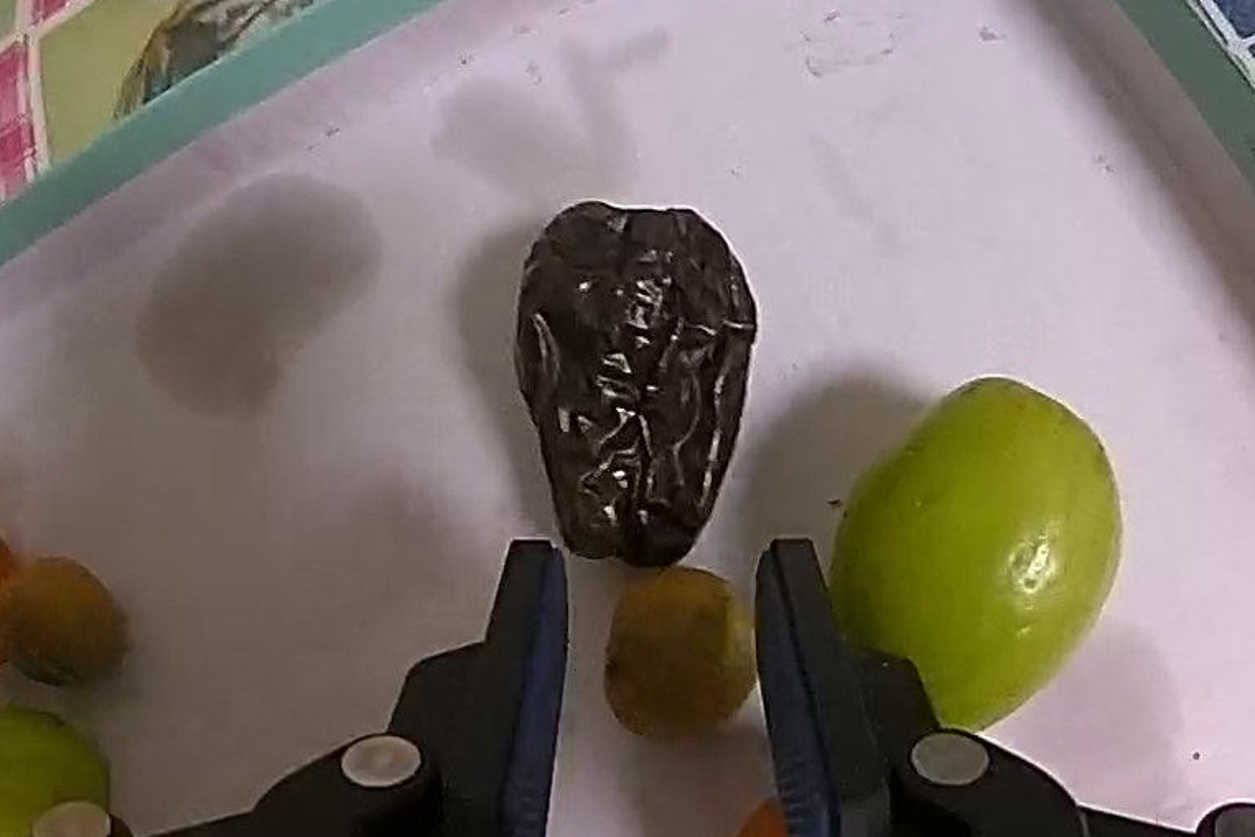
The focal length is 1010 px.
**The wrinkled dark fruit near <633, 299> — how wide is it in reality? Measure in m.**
The estimated width of the wrinkled dark fruit near <633, 299> is 0.033 m.

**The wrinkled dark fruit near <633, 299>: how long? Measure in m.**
Measured along its longest side, the wrinkled dark fruit near <633, 299> is about 0.051 m.

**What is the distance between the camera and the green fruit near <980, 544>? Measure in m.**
The camera is separated from the green fruit near <980, 544> by 0.117 m.

